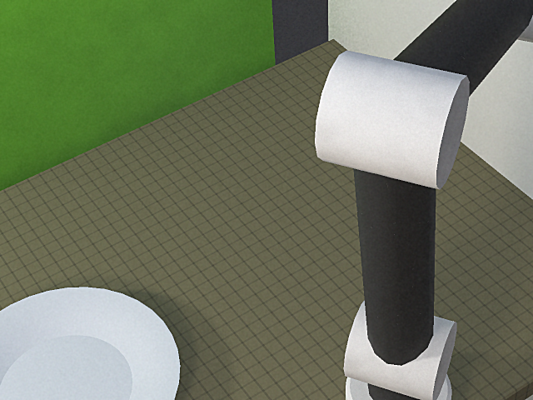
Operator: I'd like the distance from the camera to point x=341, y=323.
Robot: Around 1141mm
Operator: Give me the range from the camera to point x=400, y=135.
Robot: Around 693mm
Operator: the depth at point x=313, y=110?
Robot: Around 1388mm
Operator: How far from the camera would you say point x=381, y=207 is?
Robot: Around 769mm
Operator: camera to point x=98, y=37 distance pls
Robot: Around 1502mm
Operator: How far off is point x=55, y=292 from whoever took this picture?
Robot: Around 1162mm
